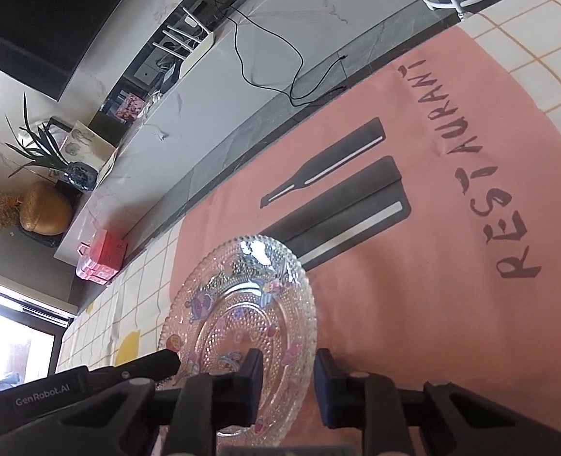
Q: Range to the pink mat at column 464, row 333?
A: About 4.8 in.
Q: Measure the point at column 59, row 205 to the point at column 194, row 391, straight line.
A: I'd say 87.7 in.
Q: Please give distance of the pink mat at column 464, row 333 from the point at column 122, row 409.
A: Roughly 4.7 in.
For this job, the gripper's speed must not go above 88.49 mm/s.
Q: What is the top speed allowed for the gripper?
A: 88.49 mm/s
Q: What distance is the point at column 59, row 205 from the camera at?
A: The depth is 74.1 in.
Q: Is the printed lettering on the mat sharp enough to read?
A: Yes, it is readable
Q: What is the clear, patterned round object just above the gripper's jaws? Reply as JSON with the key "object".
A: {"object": "glass plate"}
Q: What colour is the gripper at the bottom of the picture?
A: Black
